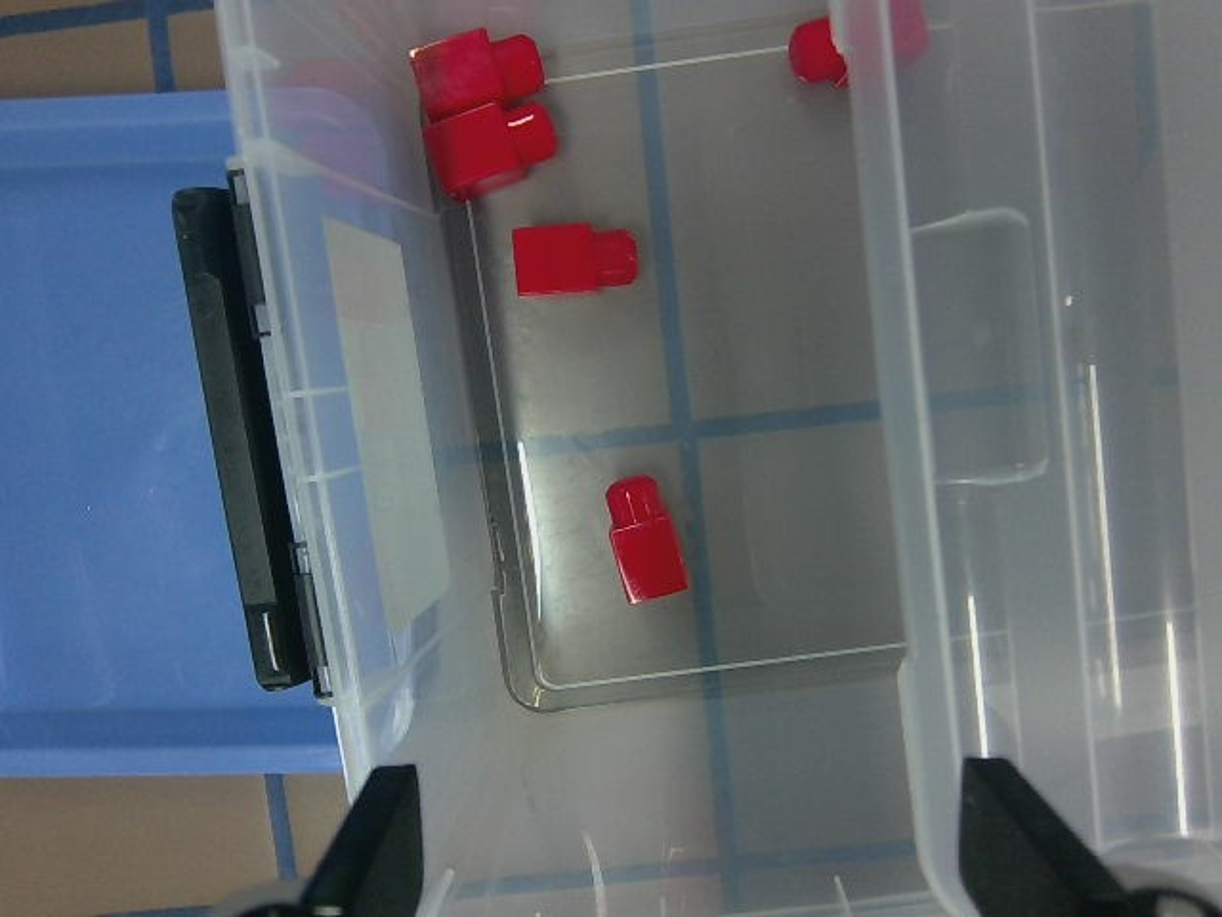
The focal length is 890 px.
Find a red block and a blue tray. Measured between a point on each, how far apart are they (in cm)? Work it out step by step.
Red block: at (646, 549), depth ≈ 41.7 cm
Blue tray: at (125, 654), depth ≈ 46.8 cm
Offset in the image plane ≈ 28.1 cm
Depth offset = 46.8 - 41.7 = 5.1 cm
Distance = √(offset in the image plane² + depth offset²) = √(28.1² + 5.1²) = 28.6 cm
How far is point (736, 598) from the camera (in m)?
0.46
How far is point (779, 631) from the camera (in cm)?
45.9
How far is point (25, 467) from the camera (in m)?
0.46
